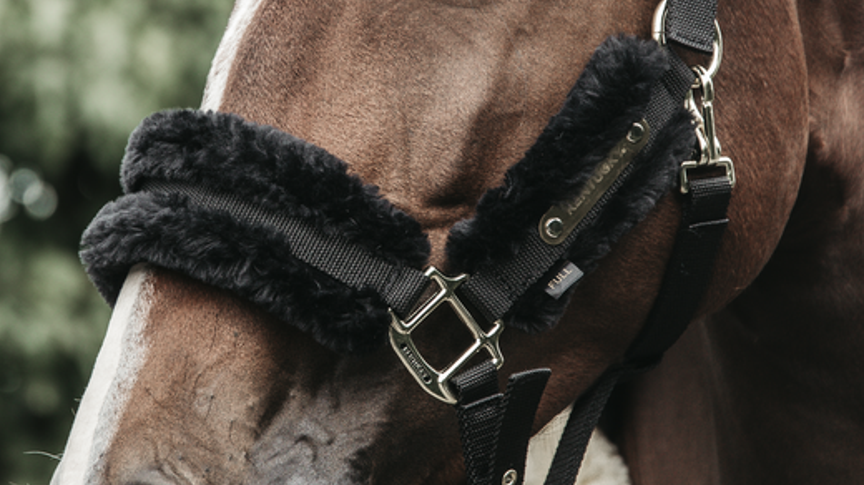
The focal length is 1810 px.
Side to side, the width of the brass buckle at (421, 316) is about 55 mm.
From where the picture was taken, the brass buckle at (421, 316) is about 886 mm away.
